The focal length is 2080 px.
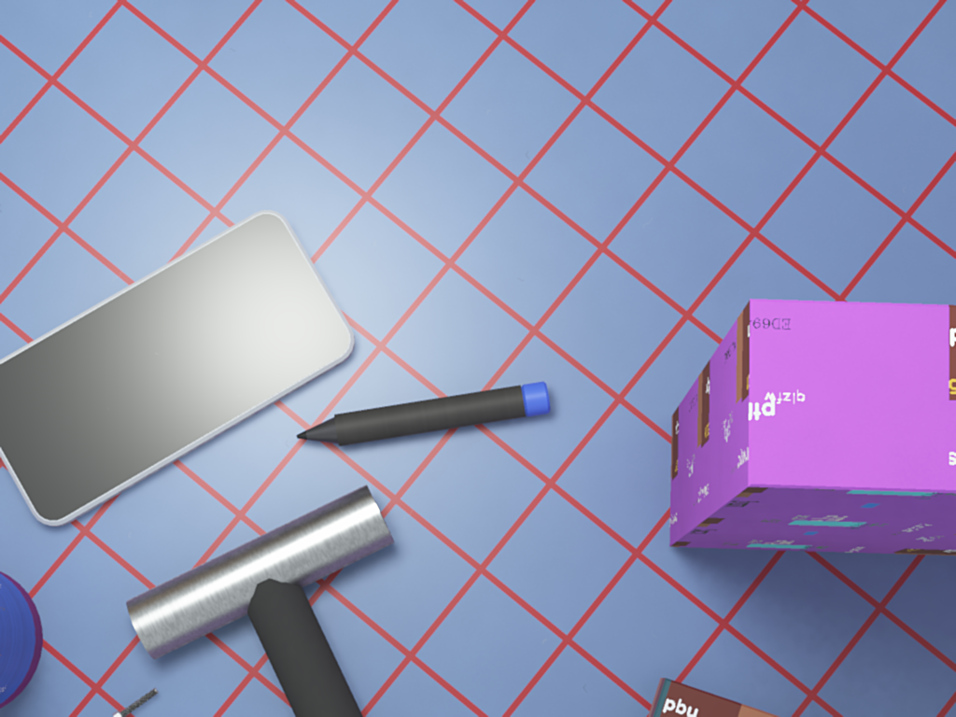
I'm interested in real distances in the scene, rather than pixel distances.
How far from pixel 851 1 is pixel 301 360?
0.29m

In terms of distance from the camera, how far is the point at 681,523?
820 millimetres

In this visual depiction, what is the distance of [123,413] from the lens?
0.88 metres

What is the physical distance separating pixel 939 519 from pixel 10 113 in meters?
0.45

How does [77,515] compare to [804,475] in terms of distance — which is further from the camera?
[77,515]

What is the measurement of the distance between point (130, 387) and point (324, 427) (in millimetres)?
84

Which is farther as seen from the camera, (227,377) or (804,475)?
(227,377)

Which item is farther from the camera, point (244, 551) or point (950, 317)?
point (244, 551)

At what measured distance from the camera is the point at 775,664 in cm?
86.9

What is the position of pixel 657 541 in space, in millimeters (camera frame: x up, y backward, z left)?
(-77, -877, -76)

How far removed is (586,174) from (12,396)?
0.863ft

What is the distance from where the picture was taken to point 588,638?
2.859ft

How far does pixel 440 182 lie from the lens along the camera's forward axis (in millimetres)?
902

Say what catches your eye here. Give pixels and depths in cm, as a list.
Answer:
- hammer (273, 598): 85.0 cm
- bolt (136, 704): 86.5 cm

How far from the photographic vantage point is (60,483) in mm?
875

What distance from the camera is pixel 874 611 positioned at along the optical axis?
87.2cm

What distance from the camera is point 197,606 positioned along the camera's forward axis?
0.85 meters

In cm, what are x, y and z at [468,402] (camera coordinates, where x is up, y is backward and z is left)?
(-1.9, -87.3, 0.4)
